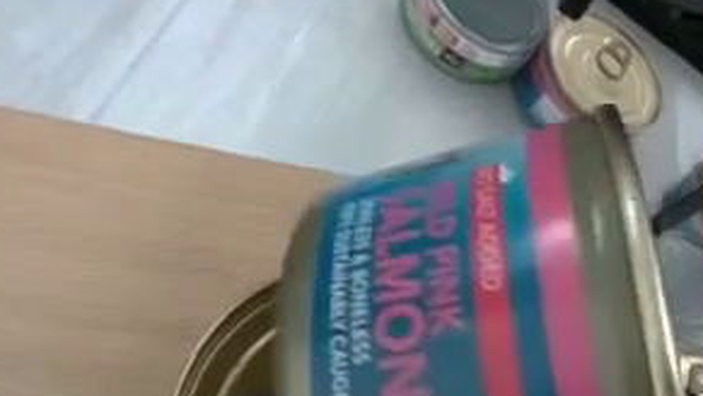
The picture puts the blue-and-pink labelled salmon tin seen at [489, 339] at a depth of 3.2 inches.
The camera sees pixel [527, 49] at a depth of 19.0 inches.
In camera coordinates, pixel [105, 141] has a depth of 7.7 inches.
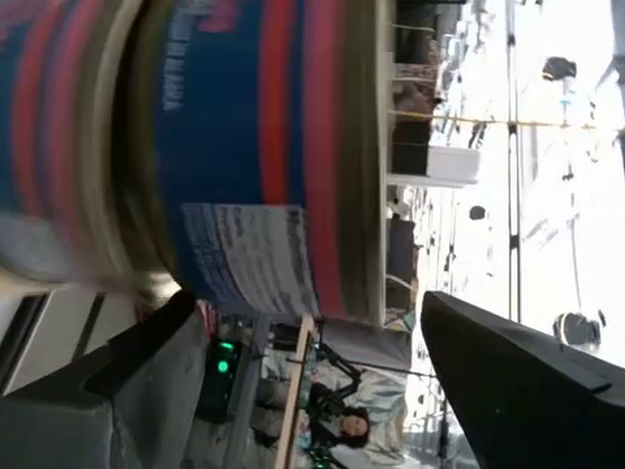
The picture puts the tins seen at [160, 143] at a depth of 2.8 inches.
The camera sees pixel [550, 102] at a depth of 156.8 inches.
In camera coordinates, pixel [559, 426] has a depth of 2.5 inches.
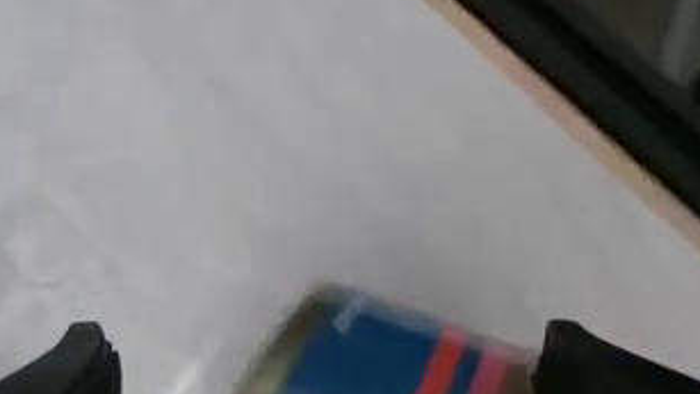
The picture puts pixel [486, 340] at a depth of 4.7 inches.
The camera sees pixel [696, 249] at a depth of 7.3 inches.
In camera coordinates, pixel [443, 272] has a depth of 7.4 inches.
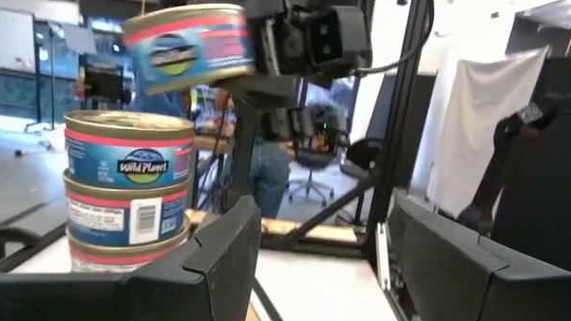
The picture puts the blue-and-red tin seen at [187, 47] at a depth of 9.2 inches.
The camera sees pixel [43, 162] at a depth of 146.1 inches.
In camera coordinates, pixel [68, 150] has a depth of 7.9 inches.
